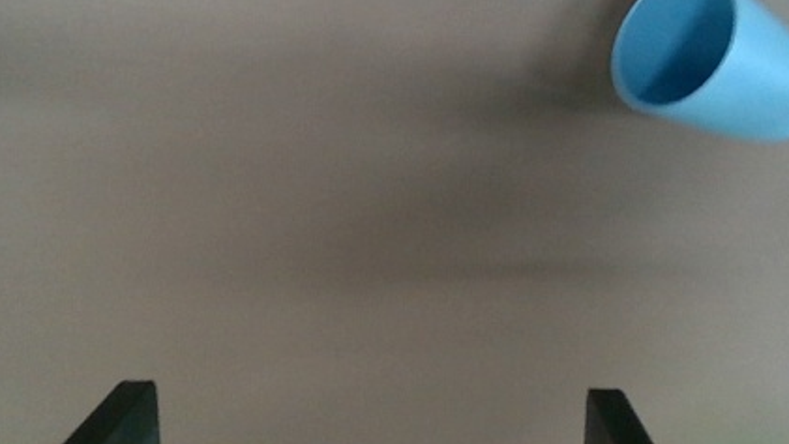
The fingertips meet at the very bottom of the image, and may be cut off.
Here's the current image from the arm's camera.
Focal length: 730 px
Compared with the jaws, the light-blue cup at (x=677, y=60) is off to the right.
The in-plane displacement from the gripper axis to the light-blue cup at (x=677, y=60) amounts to 6 inches to the right and 4 inches up.
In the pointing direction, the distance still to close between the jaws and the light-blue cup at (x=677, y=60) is 10 inches.
